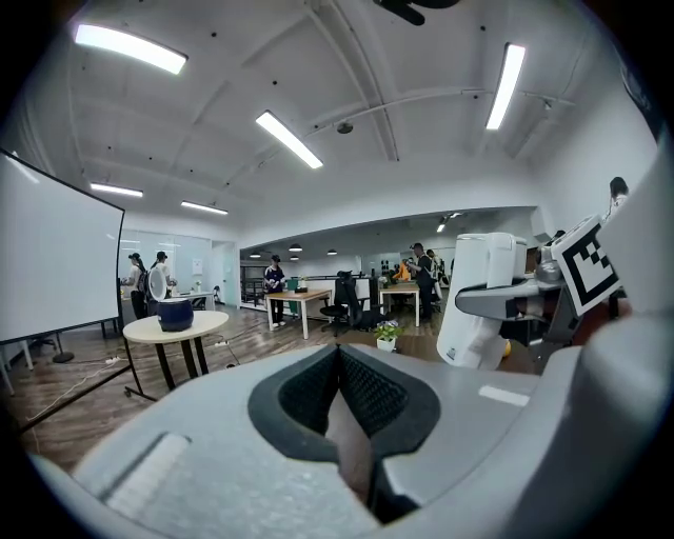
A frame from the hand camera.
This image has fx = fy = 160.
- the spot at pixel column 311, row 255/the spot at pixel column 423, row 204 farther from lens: the spot at pixel column 311, row 255
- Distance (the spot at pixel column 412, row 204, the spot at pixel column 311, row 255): 4.03 m
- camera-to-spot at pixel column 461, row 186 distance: 2.42 m
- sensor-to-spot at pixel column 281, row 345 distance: 2.39 m
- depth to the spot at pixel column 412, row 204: 2.85 m
